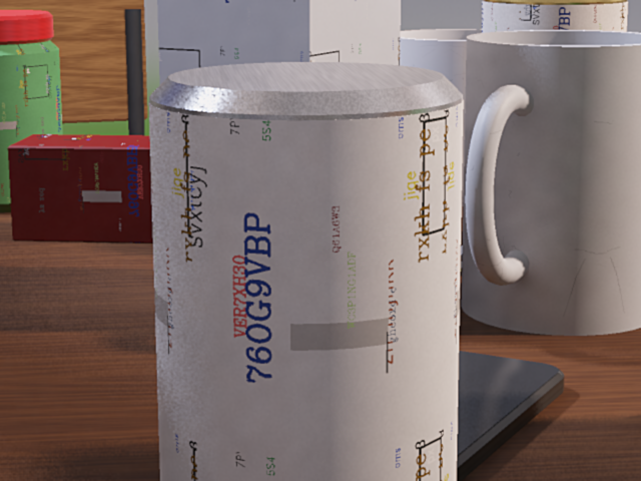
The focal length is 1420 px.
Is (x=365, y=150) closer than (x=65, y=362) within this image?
Yes

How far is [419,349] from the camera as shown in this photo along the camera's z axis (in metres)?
0.288

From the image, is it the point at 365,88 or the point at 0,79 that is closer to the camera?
the point at 365,88

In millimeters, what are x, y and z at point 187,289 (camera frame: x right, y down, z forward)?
(-27, 10, 286)

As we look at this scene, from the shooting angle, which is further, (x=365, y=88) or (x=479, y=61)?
(x=479, y=61)

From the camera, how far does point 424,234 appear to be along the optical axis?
0.930 feet

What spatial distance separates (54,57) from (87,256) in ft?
0.493

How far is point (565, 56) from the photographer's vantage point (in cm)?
51.6

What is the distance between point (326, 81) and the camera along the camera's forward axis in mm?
288

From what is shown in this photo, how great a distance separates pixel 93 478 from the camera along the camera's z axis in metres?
0.402

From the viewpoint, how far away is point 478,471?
15.99 inches

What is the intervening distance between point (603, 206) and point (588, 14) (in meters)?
0.132

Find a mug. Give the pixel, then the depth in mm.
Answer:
[565,179], 525 mm

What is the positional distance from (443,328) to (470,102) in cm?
26.8

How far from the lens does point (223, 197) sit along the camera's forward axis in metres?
0.276

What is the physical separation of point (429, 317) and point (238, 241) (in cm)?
4.3

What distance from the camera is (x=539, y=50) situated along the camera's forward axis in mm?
518

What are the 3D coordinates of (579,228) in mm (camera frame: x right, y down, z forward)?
(96, -4, 529)
